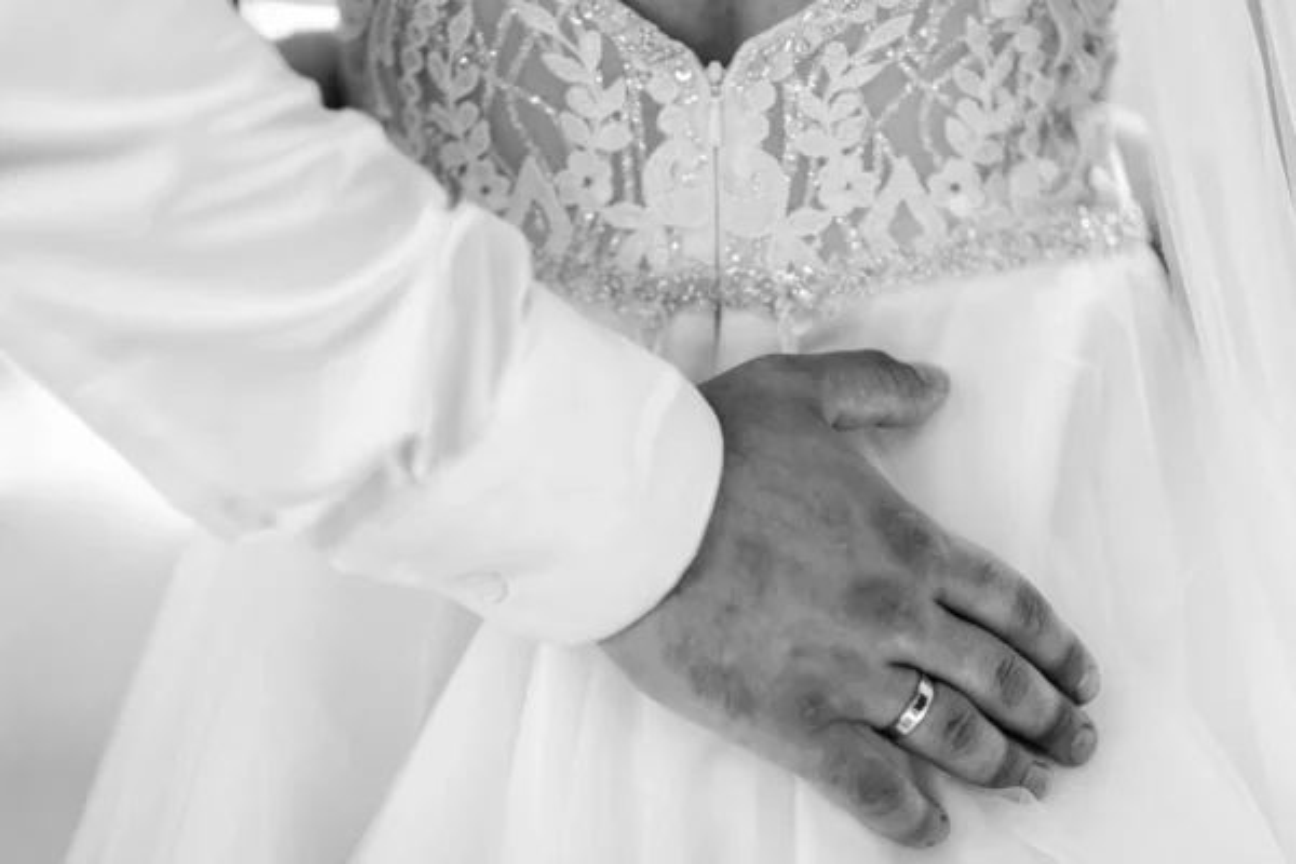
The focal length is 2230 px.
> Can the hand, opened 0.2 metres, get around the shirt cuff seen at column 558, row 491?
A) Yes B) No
A
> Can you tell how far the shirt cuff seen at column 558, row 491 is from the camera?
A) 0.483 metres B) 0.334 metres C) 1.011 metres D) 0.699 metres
D
